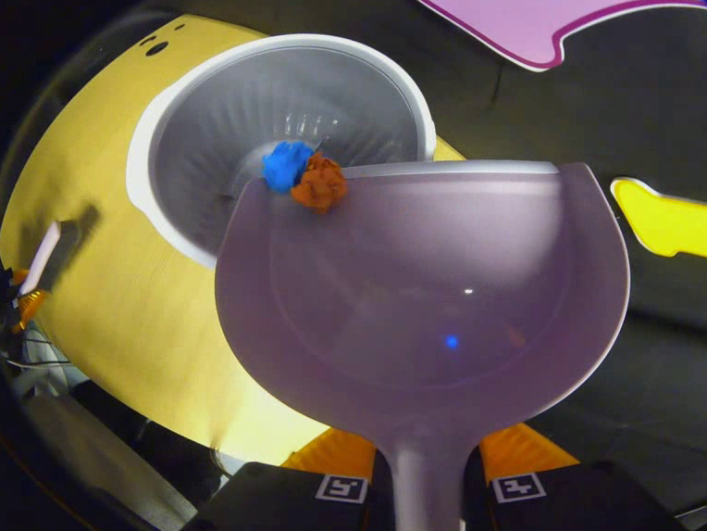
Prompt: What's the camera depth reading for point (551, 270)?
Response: around 13.7 cm

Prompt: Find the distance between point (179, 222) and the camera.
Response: around 17.3 cm

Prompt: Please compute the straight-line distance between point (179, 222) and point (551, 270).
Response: around 23.3 cm

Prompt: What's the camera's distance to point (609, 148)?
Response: around 16.6 cm

